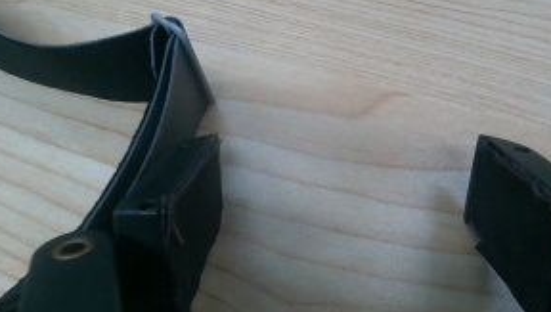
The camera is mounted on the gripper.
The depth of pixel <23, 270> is 4 inches.
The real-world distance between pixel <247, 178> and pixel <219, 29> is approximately 2 inches.
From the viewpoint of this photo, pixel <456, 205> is 4 inches away.
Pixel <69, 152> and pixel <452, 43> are 5 inches apart.
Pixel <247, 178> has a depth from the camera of 5 inches.
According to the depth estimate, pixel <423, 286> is 4 inches from the camera.
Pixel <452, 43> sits 5 inches from the camera.
